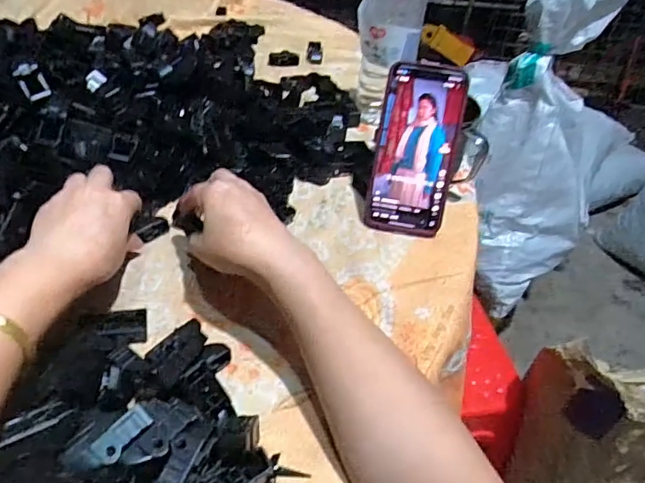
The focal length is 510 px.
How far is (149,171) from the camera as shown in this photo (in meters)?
0.476

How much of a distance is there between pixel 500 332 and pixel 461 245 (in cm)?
87.0

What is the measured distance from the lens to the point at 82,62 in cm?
49.4

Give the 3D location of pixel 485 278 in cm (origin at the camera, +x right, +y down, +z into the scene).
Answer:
(31.3, 7.1, 98.1)

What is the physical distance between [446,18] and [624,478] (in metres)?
1.783

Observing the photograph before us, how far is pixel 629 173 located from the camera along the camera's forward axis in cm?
125.8

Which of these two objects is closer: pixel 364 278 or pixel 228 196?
pixel 228 196

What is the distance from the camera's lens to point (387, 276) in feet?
1.505

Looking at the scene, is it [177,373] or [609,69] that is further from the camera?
[609,69]

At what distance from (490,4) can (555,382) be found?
162.1 cm

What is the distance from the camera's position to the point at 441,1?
198.0 centimetres

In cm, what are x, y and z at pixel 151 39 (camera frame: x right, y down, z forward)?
(-18.6, -21.9, 54.4)

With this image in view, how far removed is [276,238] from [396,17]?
0.338 metres

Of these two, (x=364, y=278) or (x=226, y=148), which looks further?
(x=226, y=148)

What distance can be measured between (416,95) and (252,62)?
1.080 ft

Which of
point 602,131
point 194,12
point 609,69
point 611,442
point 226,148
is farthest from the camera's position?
point 609,69

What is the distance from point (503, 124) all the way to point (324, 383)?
73.0 cm

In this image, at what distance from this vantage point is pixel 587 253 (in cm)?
131.0

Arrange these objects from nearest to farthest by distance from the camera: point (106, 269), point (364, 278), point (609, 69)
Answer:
point (106, 269)
point (364, 278)
point (609, 69)

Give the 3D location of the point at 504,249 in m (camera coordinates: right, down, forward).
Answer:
(0.341, 0.015, 0.955)

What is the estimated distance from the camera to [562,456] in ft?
2.170

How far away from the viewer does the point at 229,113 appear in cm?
53.2

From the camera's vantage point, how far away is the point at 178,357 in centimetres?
33.6
